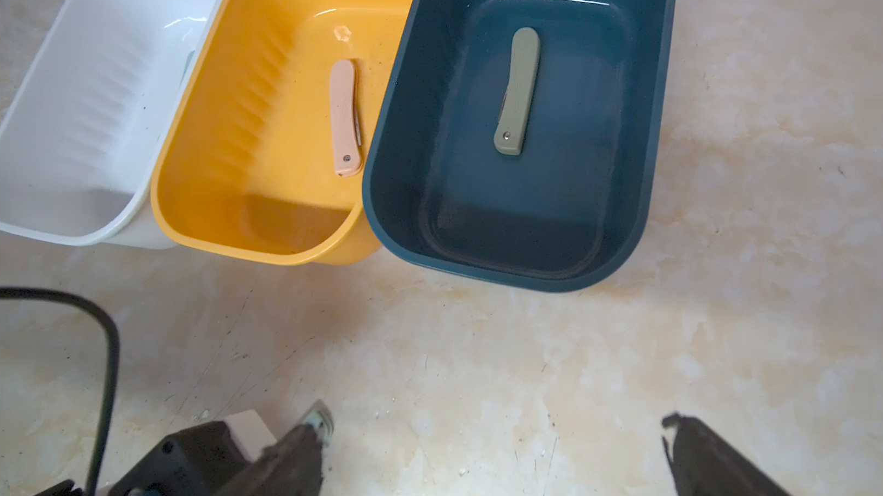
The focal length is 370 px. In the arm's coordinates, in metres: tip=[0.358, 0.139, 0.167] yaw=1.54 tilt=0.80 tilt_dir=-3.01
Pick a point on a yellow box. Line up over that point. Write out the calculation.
Yellow box: pixel (251, 197)
Spot straight below the gripper: (528, 408)
Gap right in the image ≈ -0.233 m
Gap up in the image ≈ 0.150 m
Image right, in the arm's axes = (cos(yaw), sin(yaw)) = (cos(1.54), sin(1.54)) = (0.031, 1.000)
Image up, in the arm's axes = (-sin(yaw), cos(yaw)) = (-1.000, 0.031)
Move = gap right × image right + gap up × image up = -0.233 × (0.031, 1.000) + 0.150 × (-1.000, 0.031) = (-0.157, -0.228) m
Goal = tip + move = (0.358, 0.139) + (-0.157, -0.228) = (0.201, -0.089) m
Distance to move = √((-0.157)² + (-0.228)²) = 0.277 m
Lined up to begin with (within 0.02 m)? 0.277 ≥ 0.02, so no
